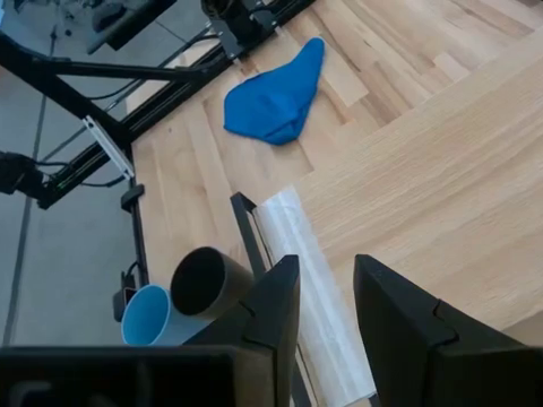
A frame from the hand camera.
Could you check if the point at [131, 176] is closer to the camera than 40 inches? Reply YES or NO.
YES.
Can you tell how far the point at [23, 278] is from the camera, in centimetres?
The camera is 244.1 centimetres from the point at [23, 278].
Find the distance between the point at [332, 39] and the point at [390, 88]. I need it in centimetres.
That's roughly 19.1 centimetres.
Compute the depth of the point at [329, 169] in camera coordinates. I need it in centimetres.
About 34.9 centimetres.
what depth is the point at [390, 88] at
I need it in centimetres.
I'd say 55.0 centimetres.
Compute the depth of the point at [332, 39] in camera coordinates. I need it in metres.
About 0.673 metres from the camera.
